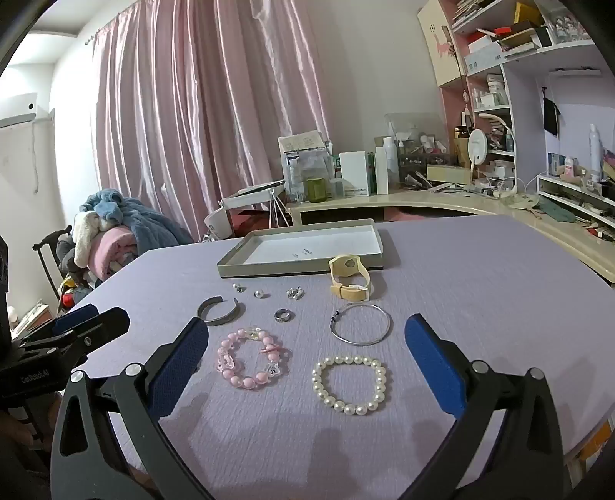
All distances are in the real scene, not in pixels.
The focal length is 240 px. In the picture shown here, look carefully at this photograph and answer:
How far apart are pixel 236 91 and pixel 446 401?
52.40 inches

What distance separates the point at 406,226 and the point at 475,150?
2.367ft

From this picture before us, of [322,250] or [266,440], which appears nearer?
[266,440]

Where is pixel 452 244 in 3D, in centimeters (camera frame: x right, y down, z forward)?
(28.4, -1.1, 40.0)

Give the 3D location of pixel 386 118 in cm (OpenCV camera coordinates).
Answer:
(42.6, -70.5, 108.1)

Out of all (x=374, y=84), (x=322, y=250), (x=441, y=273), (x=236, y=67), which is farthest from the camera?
(x=374, y=84)

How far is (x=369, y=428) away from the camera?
0.468 feet

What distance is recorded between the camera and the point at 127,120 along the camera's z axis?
3.399ft

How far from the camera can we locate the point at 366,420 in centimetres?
14.9

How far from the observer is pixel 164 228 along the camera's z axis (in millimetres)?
1146

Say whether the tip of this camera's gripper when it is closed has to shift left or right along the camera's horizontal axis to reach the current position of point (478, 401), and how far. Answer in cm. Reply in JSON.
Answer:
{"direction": "right", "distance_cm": 5.1}

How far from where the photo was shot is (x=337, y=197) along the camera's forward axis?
95.4 cm

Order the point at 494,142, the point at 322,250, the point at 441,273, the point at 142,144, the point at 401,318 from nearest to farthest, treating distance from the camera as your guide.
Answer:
the point at 401,318
the point at 441,273
the point at 322,250
the point at 494,142
the point at 142,144

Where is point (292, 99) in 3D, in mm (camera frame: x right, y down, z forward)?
(-80, -799, 1075)

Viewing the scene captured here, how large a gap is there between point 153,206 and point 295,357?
4.913ft

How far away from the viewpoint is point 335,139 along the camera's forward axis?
3.792 feet

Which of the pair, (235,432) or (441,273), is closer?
(235,432)

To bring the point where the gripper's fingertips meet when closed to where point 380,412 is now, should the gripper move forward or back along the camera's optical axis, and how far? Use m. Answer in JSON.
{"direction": "forward", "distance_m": 0.025}

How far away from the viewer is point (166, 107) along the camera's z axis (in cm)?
103.3

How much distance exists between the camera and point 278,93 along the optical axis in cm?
105.9

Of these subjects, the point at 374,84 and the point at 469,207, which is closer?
the point at 469,207

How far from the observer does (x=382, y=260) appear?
0.359 metres

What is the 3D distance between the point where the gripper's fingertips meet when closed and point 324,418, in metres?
0.107

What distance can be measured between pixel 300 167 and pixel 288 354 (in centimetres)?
81.9

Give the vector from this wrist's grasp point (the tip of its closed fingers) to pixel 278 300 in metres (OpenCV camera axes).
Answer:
(-0.043, 0.035, 0.206)

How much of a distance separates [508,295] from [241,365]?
1.149 ft

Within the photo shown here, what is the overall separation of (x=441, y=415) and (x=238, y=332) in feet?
0.774
